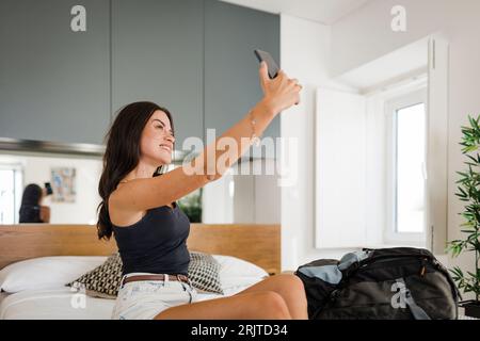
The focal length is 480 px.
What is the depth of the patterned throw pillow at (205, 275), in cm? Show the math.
Endpoints: (205, 253), (205, 292)
Physical size ~ 19.5 cm
Apparent size = 292 - 253 = 39 px
Depth = focal length * physical size / apparent size = 480 * 19.5 / 39 = 240.0 cm
